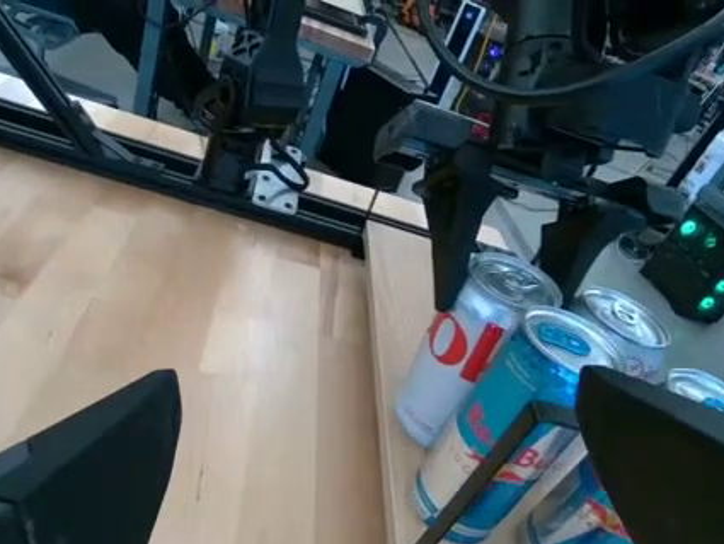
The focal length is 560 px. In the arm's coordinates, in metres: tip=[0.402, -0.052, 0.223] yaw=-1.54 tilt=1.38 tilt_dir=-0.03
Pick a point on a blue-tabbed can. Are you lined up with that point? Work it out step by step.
Blue-tabbed can: pixel (576, 543)
Spot straight below the gripper: below the picture
Error right in the picture ≈ 0.176 m
Error up in the picture ≈ 0.095 m
Picture right, in the arm's axes = (cos(yaw), sin(yaw)) = (cos(-1.54), sin(-1.54)) = (0.031, -1.000)
Picture up, in the arm's axes = (-sin(yaw), cos(yaw)) = (1.000, 0.031)
Move = error right × picture right + error up × picture up = 0.176 × (0.031, -1.000) + 0.095 × (1.000, 0.031) = (0.100, -0.173) m
New position = tip + move = (0.402, -0.052) + (0.100, -0.173) = (0.502, -0.225) m
Length of the move = √(0.100² + (-0.173)²) = 0.200 m
Lined up (within 0.02 m)? 0.200 ≥ 0.02, so no
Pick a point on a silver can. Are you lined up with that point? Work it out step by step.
Silver can: pixel (692, 382)
Spot straight below the gripper: below the picture
Error right in the picture ≈ 0.188 m
Error up in the picture ≈ 0.119 m
Picture right, in the arm's axes = (cos(yaw), sin(yaw)) = (cos(-1.54), sin(-1.54)) = (0.031, -1.000)
Picture up, in the arm's axes = (-sin(yaw), cos(yaw)) = (1.000, 0.031)
Move = error right × picture right + error up × picture up = 0.188 × (0.031, -1.000) + 0.119 × (1.000, 0.031) = (0.125, -0.184) m
New position = tip + move = (0.402, -0.052) + (0.125, -0.184) = (0.527, -0.236) m
Length of the move = √(0.125² + (-0.184)²) = 0.222 m
Lined up (within 0.02 m)? 0.222 ≥ 0.02, so no
